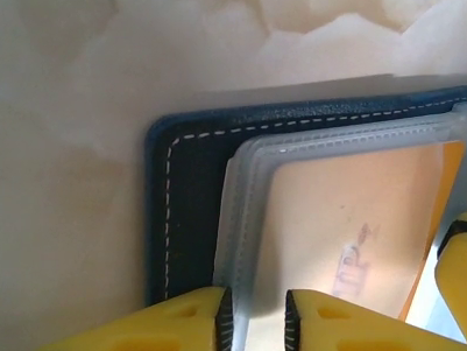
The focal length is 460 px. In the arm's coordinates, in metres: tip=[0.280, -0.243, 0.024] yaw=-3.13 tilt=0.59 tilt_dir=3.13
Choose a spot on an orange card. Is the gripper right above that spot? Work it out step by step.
Orange card: pixel (358, 209)
Going straight down, the gripper lands at: (254, 304)
Offset right in the image ~ 0.024 m
Offset up in the image ~ 0.016 m
Image right, in the arm's axes = (cos(yaw), sin(yaw)) = (cos(-3.13), sin(-3.13)) = (-1.000, -0.012)
Image up, in the arm's axes = (-sin(yaw), cos(yaw)) = (0.012, -1.000)
Move = offset right * image right + offset up * image up = 0.024 * (-1.000, -0.012) + 0.016 * (0.012, -1.000) = (-0.024, -0.016) m
Goal = tip + move = (0.280, -0.243) + (-0.024, -0.016) = (0.256, -0.259) m
Length of the move = sqrt((-0.024)**2 + (-0.016)**2) = 0.029 m
Lined up (within 0.02 m)? 0.029 >= 0.02, so no
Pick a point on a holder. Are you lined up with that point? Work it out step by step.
Holder: pixel (188, 197)
Going straight down, the gripper lands at: (254, 304)
Offset right in the image ~ -0.012 m
Offset up in the image ~ 0.028 m
Image right, in the arm's axes = (cos(yaw), sin(yaw)) = (cos(-3.13), sin(-3.13)) = (-1.000, -0.012)
Image up, in the arm's axes = (-sin(yaw), cos(yaw)) = (0.012, -1.000)
Move = offset right * image right + offset up * image up = -0.012 * (-1.000, -0.012) + 0.028 * (0.012, -1.000) = (0.012, -0.028) m
Goal = tip + move = (0.280, -0.243) + (0.012, -0.028) = (0.292, -0.271) m
Length of the move = sqrt(0.012**2 + (-0.028)**2) = 0.030 m
Lined up (within 0.02 m)? 0.030 >= 0.02, so no
